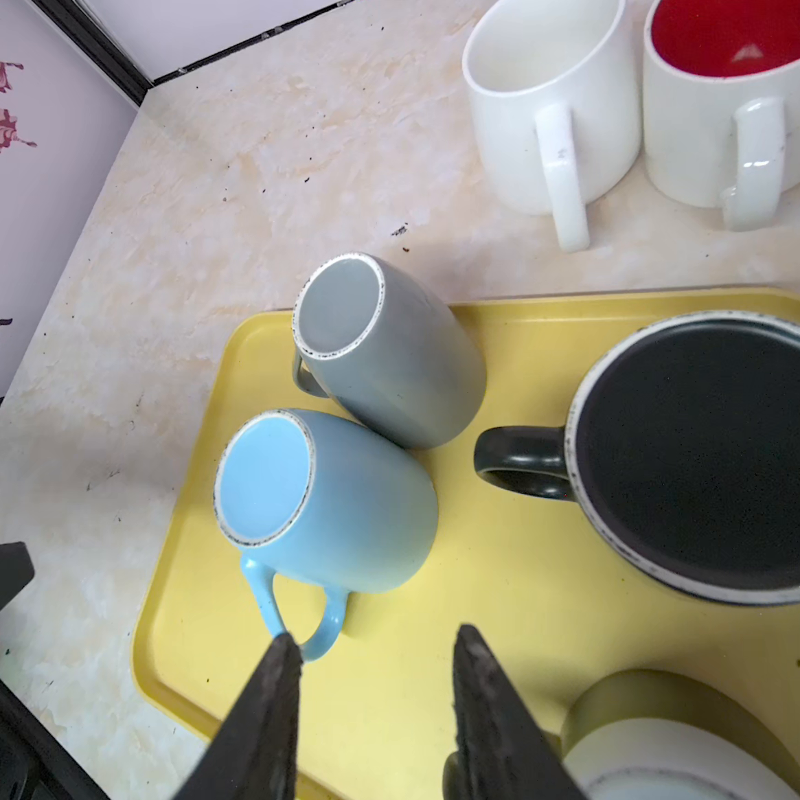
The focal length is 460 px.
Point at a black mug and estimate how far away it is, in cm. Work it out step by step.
Pixel: (728, 454)
Edges: (642, 569), (786, 321)
Apparent span = sqrt((786 - 642)^2 + (569 - 321)^2) = 287 px
Physical span: about 7.9 cm
Distance from the camera = focal length * physical span / apparent span = 460 * 7.9 / 287 = 12.7 cm
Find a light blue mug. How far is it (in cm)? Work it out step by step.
Pixel: (325, 500)
Edges: (244, 574), (392, 443)
Apparent span = sqrt((392 - 244)^2 + (574 - 443)^2) = 198 px
Physical span: about 8.9 cm
Distance from the camera = focal length * physical span / apparent span = 460 * 8.9 / 198 = 20.7 cm
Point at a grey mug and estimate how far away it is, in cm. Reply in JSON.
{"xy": [389, 356], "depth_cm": 20.8}
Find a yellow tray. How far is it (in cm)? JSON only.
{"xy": [572, 617], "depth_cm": 21.7}
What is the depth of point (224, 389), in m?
0.385
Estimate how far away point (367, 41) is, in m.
0.463
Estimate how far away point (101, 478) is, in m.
0.438
